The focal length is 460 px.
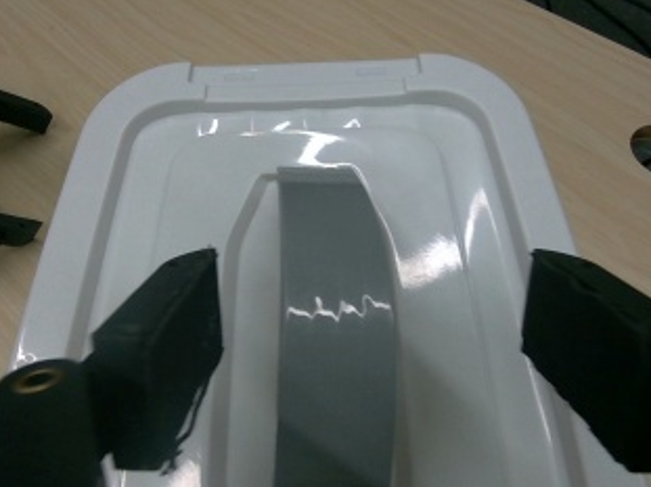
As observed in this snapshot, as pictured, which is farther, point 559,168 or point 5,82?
point 5,82

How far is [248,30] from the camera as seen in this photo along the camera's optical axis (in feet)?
1.289

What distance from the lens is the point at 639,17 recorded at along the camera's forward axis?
130.3 cm

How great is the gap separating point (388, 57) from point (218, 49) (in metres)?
0.142

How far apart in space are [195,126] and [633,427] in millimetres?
262

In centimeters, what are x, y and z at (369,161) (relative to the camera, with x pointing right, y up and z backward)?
(2.6, 4.8, -26.6)

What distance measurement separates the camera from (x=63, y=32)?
0.398 m

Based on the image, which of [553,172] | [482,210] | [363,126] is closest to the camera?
[482,210]

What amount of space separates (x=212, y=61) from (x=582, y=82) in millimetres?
299

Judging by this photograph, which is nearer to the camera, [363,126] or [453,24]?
[363,126]

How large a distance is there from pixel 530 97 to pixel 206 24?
10.98 inches

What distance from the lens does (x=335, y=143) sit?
0.888ft

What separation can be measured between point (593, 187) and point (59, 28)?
1.490 ft

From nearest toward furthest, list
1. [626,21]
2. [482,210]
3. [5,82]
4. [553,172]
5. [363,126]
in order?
[482,210] < [363,126] < [553,172] < [5,82] < [626,21]

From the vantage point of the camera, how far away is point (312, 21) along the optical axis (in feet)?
1.298

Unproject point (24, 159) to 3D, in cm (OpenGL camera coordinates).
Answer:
(-22.1, 6.1, -33.5)

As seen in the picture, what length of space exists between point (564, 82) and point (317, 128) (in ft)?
0.719

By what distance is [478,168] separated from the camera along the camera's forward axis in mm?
263

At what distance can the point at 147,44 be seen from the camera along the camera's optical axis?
0.388 metres

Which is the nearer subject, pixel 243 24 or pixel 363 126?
pixel 363 126

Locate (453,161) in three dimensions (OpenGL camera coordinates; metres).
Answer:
(0.075, 0.048, -0.266)

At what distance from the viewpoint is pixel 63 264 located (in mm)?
230

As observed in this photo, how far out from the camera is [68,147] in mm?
339
